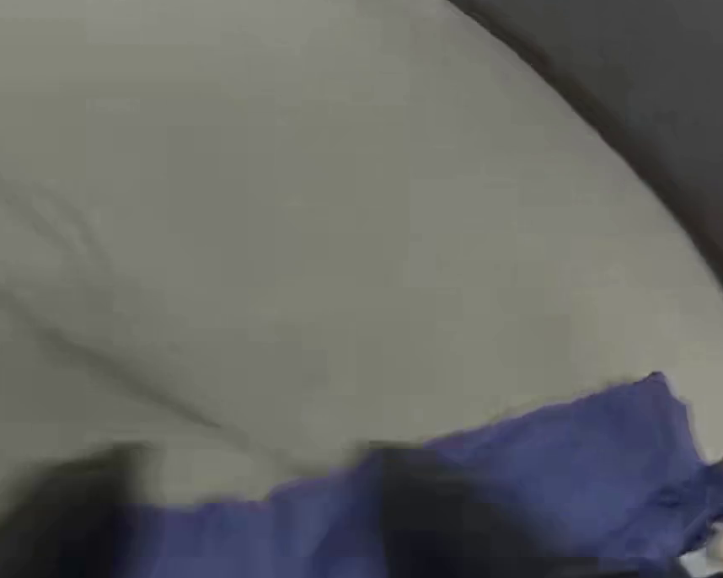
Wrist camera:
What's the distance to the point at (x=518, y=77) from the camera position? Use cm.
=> 103.4 centimetres
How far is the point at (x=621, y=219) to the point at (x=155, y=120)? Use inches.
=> 28.7 inches
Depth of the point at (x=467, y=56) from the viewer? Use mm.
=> 969 millimetres
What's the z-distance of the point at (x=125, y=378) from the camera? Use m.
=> 0.252 metres
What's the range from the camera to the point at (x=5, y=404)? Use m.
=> 0.206 metres
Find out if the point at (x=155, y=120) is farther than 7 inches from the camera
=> yes
